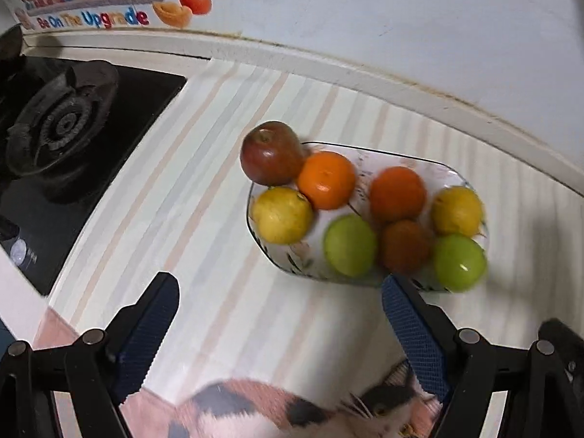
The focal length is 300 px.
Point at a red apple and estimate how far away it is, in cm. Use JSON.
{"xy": [272, 153], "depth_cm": 28.1}
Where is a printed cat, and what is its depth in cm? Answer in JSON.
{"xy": [301, 431], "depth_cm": 22.8}
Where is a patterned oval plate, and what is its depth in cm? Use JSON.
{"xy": [444, 171], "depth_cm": 32.5}
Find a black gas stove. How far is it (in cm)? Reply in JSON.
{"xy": [54, 135], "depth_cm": 39.3}
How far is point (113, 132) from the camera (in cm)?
40.6
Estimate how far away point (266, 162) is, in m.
0.28
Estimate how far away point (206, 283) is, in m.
0.30
